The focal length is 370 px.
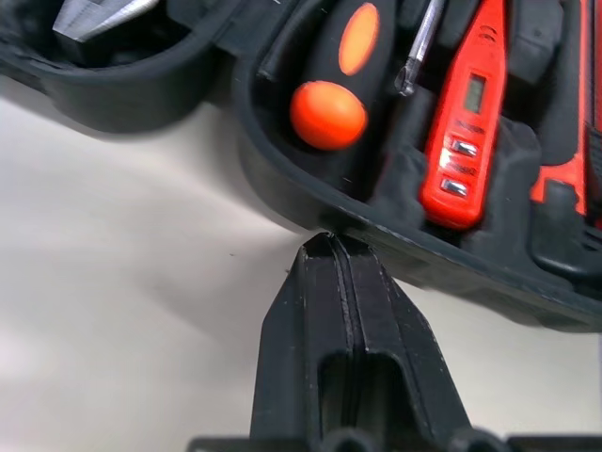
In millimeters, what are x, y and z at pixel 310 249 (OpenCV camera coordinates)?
(2, 5, 84)

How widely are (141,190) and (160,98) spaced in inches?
0.96

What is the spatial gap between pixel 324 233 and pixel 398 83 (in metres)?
0.05

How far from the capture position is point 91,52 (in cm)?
8.9

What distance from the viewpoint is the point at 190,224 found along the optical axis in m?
0.10

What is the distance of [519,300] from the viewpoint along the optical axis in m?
0.10

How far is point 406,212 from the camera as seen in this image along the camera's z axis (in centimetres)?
9.0

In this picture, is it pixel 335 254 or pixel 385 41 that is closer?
pixel 335 254

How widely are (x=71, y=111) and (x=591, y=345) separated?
0.17 m

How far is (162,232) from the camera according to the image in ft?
0.31

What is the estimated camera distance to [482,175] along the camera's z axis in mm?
97

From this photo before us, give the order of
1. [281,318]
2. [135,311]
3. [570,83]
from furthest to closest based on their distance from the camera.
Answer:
[570,83] > [135,311] > [281,318]

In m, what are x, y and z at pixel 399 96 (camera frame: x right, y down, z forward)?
(0.029, -0.038, 0.109)

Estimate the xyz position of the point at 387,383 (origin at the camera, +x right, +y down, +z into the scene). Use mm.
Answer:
(14, 25, 58)

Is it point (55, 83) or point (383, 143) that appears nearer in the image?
point (55, 83)

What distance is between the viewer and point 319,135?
0.10m

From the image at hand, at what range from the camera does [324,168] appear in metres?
0.10

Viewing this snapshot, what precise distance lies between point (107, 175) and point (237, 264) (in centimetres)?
4.1

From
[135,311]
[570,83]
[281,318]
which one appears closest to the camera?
[281,318]

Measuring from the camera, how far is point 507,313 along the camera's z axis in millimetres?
111

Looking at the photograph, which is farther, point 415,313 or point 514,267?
point 514,267

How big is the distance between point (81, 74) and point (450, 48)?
0.342ft
